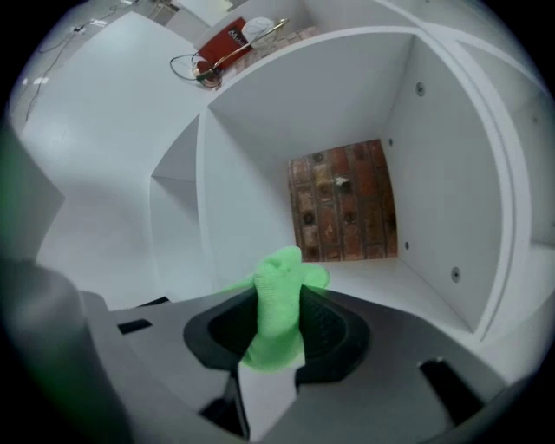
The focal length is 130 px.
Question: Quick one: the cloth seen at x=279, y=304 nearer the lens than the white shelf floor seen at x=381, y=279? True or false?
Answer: true

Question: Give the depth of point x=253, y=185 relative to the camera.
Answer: 18.9 centimeters

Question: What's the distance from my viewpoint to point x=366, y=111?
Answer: 13.9 centimeters

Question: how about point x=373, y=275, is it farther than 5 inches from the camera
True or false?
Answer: true

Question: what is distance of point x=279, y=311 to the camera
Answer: 9.1 centimeters

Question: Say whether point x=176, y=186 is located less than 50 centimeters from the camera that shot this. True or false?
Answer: true

